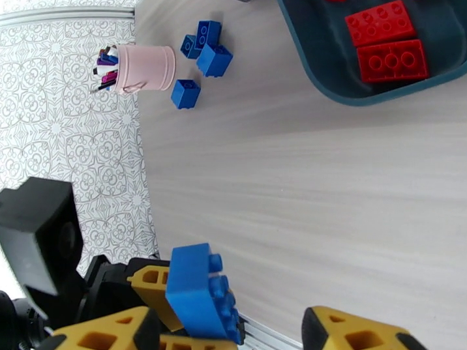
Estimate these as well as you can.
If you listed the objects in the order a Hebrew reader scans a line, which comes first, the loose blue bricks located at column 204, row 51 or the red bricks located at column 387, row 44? the red bricks
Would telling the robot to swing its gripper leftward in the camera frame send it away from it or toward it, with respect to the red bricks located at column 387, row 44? away from it
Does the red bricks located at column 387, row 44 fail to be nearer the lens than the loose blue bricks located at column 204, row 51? no
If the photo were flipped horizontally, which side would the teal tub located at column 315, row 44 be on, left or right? left
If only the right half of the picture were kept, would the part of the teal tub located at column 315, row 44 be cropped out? no
